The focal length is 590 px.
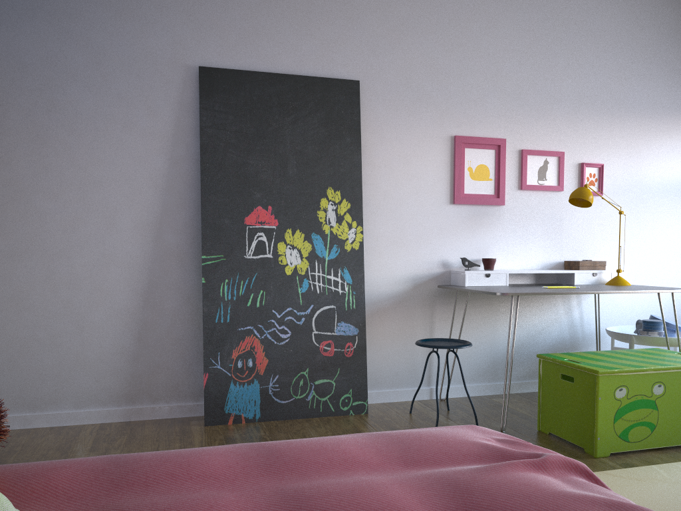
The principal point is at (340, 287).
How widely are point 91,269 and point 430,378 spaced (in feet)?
7.16

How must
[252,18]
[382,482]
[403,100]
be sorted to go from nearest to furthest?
[382,482]
[252,18]
[403,100]

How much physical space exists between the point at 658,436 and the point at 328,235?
6.63ft

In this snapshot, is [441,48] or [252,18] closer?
[252,18]

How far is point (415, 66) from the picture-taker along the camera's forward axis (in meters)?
3.73

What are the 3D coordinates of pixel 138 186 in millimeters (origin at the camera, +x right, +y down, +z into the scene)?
(-1133, -568, 3306)

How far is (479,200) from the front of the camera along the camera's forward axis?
3.88 m

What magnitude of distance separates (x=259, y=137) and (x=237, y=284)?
2.83 feet

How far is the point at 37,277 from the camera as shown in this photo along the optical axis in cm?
319

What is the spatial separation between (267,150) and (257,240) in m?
0.53

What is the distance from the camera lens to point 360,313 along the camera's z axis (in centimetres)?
354

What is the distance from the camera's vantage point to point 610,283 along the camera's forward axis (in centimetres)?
388

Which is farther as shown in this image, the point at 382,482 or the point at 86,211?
the point at 86,211

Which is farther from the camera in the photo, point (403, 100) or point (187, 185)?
point (403, 100)

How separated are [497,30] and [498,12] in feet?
0.38

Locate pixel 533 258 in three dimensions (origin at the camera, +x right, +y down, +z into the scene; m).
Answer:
(1.33, -0.20, 4.05)

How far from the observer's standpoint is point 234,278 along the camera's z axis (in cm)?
333

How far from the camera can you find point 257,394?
3.34 meters

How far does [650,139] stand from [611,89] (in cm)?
48

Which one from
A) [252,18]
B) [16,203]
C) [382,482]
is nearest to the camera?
[382,482]

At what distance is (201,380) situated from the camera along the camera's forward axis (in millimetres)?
3463

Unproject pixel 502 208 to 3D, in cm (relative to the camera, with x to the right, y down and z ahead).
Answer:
(109, -53, 396)

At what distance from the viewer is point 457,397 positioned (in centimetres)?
393
